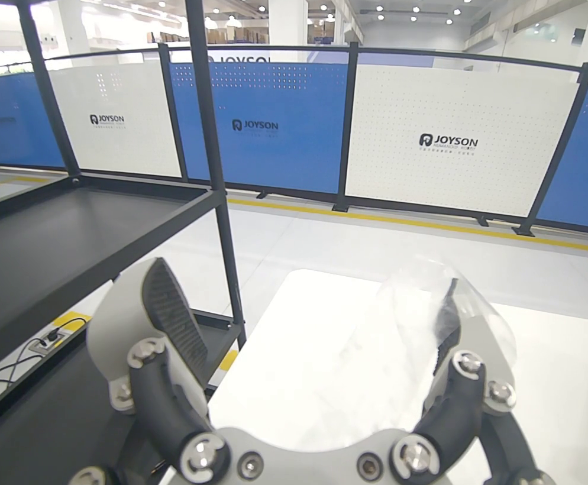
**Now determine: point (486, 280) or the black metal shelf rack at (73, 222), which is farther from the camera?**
Point (486, 280), it's more distant.

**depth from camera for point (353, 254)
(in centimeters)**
180.7 centimeters.

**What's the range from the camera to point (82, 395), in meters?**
It's roughly 0.552 meters from the lens.

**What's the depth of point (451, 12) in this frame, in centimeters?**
About 438.6 centimeters.

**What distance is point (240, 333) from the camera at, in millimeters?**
Looks like 717 millimeters.

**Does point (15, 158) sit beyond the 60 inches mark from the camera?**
yep

